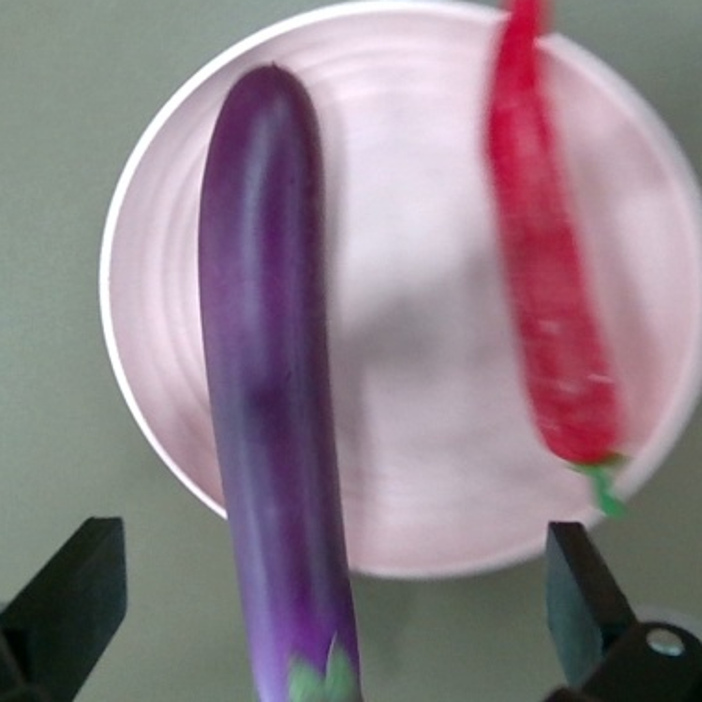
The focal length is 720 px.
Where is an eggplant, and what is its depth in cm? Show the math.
Pixel: (273, 369)
Endpoints: (209, 391), (327, 382)
Size in pixels = sqrt((327 - 209)^2 + (391 - 382)^2) = 118 px
Physical size: about 3.8 cm
Depth = focal length * physical size / size in pixels = 720 * 3.8 / 118 = 23.2 cm
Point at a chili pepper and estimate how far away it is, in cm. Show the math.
Pixel: (543, 295)
Endpoints: (500, 249), (576, 234)
Size in pixels = sqrt((576 - 500)^2 + (249 - 234)^2) = 77 px
Physical size: about 2.4 cm
Depth = focal length * physical size / size in pixels = 720 * 2.4 / 77 = 22.4 cm
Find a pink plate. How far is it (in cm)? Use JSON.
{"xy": [415, 425], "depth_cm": 27.1}
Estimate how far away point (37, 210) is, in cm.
26.2
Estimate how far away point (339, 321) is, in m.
0.261
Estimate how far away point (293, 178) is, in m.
0.224
